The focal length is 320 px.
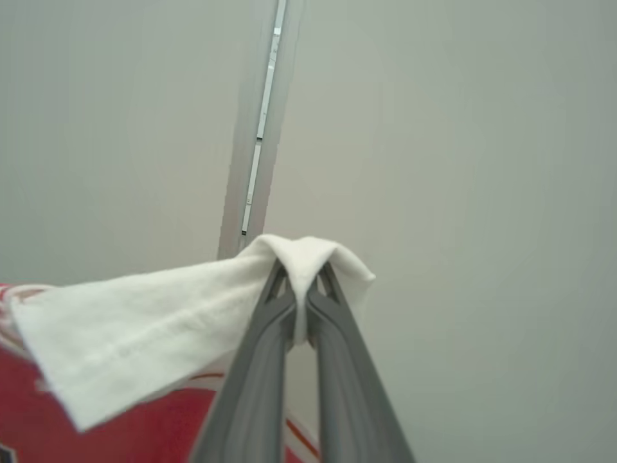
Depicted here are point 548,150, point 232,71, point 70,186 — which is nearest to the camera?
point 548,150

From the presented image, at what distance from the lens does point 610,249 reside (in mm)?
476

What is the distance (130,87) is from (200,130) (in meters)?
0.16

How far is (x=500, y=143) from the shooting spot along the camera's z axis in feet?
1.67

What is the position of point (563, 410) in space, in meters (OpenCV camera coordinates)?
(0.470, 0.331, 0.588)

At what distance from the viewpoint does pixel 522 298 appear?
556 millimetres

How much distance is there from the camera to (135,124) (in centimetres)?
58.5

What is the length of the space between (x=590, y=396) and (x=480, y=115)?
54.3cm

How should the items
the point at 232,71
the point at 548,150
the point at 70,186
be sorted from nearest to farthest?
1. the point at 548,150
2. the point at 232,71
3. the point at 70,186

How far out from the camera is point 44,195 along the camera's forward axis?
619mm

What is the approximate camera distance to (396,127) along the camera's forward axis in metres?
0.53

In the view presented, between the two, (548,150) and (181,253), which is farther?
(181,253)

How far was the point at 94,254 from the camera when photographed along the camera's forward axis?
0.63 metres

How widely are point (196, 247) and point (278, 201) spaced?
190 millimetres

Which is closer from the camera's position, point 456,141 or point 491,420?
point 456,141

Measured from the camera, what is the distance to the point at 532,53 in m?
0.47

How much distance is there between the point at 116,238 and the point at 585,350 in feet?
2.96

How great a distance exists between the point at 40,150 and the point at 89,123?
128 millimetres

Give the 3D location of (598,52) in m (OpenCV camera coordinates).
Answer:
(0.407, -0.251, 0.442)

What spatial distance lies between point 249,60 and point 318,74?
0.13 metres

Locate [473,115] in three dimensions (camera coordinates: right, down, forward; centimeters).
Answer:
(25.8, -18.2, 50.7)

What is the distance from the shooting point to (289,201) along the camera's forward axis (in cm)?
58.2

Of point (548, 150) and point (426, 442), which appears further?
point (426, 442)
